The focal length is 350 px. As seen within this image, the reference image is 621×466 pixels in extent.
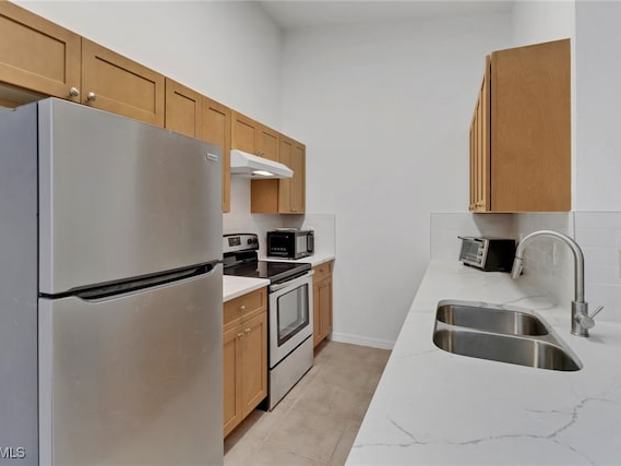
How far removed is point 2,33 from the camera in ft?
3.56

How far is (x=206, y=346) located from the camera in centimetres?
151

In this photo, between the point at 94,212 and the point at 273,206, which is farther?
the point at 273,206

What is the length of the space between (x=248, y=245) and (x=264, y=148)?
83 centimetres

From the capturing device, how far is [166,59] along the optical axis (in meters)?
2.21

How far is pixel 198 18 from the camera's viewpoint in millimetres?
2478

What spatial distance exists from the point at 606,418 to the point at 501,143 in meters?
1.22

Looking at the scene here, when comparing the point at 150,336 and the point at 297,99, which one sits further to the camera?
the point at 297,99

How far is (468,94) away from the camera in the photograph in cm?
322

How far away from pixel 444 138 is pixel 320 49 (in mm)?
1584

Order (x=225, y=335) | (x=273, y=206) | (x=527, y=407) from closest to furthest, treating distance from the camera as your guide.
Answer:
(x=527, y=407) → (x=225, y=335) → (x=273, y=206)

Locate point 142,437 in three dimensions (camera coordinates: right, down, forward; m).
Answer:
(-0.58, 0.71, 1.19)

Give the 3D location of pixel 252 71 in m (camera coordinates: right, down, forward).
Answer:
(-0.54, -1.50, 3.23)

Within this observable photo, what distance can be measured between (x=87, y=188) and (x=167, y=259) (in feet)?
1.25

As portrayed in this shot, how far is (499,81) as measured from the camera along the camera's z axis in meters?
1.63

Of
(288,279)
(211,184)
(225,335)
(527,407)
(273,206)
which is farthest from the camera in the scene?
(273,206)

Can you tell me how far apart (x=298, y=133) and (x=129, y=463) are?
10.6 ft

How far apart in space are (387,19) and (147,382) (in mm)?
3636

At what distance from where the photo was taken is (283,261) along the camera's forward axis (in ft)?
10.0

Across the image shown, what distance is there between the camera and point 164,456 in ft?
4.23

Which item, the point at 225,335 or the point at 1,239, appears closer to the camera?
the point at 1,239

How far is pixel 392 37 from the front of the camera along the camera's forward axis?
343 centimetres

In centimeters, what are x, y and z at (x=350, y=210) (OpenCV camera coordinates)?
(41, -24, 359)
